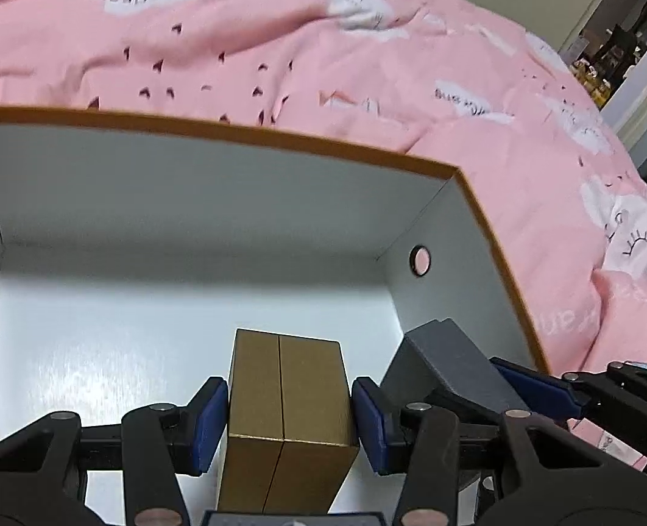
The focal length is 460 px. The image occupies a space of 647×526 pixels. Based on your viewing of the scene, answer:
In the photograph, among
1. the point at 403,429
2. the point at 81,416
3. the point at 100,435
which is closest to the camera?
the point at 100,435

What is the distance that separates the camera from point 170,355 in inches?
10.39

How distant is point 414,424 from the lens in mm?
106

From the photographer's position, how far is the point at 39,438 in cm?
7.5

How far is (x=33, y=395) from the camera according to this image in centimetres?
21.0

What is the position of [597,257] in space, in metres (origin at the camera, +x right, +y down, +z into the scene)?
(0.257, -0.007, 0.370)

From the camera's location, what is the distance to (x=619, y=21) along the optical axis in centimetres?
357.6

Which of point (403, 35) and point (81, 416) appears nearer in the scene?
point (81, 416)

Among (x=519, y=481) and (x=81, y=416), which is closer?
(x=519, y=481)

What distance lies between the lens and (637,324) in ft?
1.038

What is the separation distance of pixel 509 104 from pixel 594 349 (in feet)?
1.958

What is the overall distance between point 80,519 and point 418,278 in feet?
1.020

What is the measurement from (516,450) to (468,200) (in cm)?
23.9

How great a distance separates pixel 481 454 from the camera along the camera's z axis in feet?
0.299

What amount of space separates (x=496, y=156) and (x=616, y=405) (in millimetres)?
325

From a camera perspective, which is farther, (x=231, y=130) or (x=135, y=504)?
(x=231, y=130)

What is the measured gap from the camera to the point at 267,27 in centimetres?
50.5

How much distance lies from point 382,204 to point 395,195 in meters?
0.012

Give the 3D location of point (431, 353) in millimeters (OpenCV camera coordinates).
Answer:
(51, 42, 207)

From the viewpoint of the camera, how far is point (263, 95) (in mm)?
420

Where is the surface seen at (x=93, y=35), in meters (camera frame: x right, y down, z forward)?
(-0.222, -0.229, 0.367)

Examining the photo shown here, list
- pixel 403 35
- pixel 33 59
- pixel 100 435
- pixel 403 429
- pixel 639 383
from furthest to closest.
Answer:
pixel 403 35 > pixel 33 59 > pixel 639 383 > pixel 403 429 > pixel 100 435

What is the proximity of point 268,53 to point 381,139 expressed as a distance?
176 mm
